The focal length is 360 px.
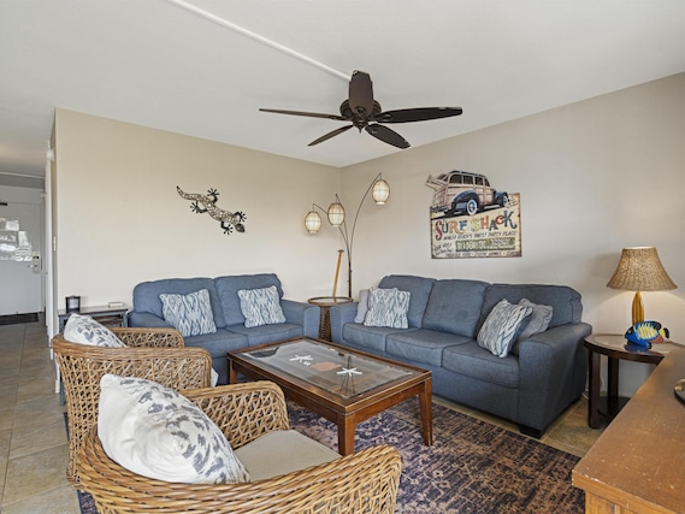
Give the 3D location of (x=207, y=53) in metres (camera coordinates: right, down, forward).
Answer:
(-0.86, -1.31, 2.33)

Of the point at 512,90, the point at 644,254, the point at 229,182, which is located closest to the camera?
the point at 644,254

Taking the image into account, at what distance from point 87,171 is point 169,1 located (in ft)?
7.05

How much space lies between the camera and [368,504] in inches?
38.4

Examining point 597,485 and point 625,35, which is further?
point 625,35

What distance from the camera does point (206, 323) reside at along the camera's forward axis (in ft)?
11.1

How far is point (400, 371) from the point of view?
7.61ft

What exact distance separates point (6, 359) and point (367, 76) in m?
4.98

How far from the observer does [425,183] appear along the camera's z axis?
418 cm

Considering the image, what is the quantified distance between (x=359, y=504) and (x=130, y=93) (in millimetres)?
3284

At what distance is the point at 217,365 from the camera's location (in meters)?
3.12

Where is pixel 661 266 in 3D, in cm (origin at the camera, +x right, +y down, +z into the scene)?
(217, 7, 231)

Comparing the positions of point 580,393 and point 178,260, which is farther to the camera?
point 178,260

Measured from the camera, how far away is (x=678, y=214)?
8.16 ft

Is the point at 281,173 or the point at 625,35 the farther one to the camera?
the point at 281,173

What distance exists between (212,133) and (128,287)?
1784mm

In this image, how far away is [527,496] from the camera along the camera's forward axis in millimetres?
1721

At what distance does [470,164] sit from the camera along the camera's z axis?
374 centimetres

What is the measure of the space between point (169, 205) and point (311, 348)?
7.24 feet

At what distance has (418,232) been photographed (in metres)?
4.27

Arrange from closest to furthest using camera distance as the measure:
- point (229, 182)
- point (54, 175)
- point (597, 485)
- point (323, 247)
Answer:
point (597, 485) → point (54, 175) → point (229, 182) → point (323, 247)

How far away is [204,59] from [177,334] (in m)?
1.95

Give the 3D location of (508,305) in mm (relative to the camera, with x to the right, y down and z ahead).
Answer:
(1379, 398, 2883)
